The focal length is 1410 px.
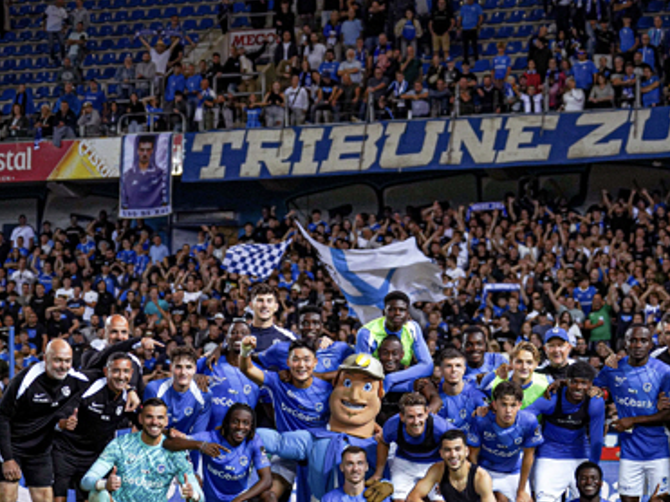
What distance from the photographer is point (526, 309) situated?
23.9m

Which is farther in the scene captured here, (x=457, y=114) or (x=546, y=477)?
(x=457, y=114)

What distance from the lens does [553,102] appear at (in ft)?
87.9

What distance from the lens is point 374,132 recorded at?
27.9 m

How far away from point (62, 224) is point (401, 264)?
1077cm

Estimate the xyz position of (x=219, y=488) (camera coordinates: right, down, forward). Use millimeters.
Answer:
(-987, 2032, 12106)

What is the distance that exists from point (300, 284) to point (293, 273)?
0.58 metres

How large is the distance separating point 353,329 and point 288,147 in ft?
17.6

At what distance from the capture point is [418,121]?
1086 inches

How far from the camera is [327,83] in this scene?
29.1 m

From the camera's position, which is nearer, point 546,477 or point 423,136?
point 546,477

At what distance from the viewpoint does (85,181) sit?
3244 centimetres

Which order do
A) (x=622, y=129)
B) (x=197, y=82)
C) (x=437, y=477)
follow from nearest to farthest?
(x=437, y=477)
(x=622, y=129)
(x=197, y=82)

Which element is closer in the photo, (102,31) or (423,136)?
(423,136)

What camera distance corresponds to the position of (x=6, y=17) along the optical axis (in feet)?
120

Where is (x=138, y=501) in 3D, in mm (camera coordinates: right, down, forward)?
(-1639, 2086, 11836)

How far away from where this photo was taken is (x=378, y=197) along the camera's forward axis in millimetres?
30383

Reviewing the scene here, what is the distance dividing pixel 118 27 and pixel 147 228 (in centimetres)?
658

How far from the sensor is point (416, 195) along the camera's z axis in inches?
1183

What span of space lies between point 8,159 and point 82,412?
2027 centimetres

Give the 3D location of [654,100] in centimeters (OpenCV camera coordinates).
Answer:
(590, -279, 2581)

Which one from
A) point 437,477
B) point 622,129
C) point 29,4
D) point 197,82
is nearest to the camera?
point 437,477

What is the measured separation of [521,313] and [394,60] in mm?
7678
